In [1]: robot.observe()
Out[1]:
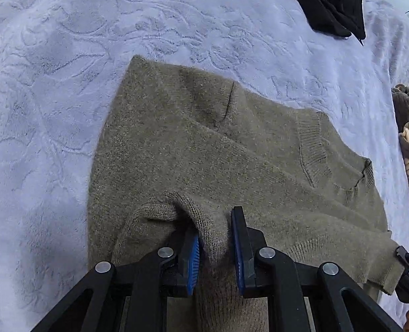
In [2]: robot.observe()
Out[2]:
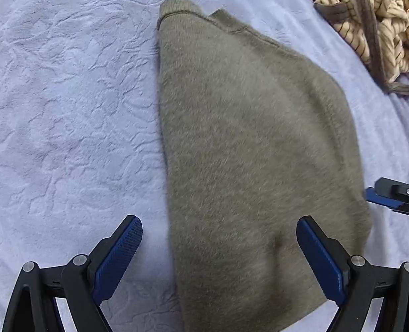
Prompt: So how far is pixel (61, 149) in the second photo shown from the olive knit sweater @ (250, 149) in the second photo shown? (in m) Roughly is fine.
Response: roughly 0.14 meters

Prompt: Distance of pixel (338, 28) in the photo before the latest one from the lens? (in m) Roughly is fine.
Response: 0.27 meters.

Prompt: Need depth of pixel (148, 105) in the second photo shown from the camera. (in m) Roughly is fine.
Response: About 0.15 meters.

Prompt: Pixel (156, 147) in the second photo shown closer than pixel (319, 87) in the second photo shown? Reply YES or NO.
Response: YES

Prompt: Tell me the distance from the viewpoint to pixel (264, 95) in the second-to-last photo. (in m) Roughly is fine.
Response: Estimated at 0.17 meters.

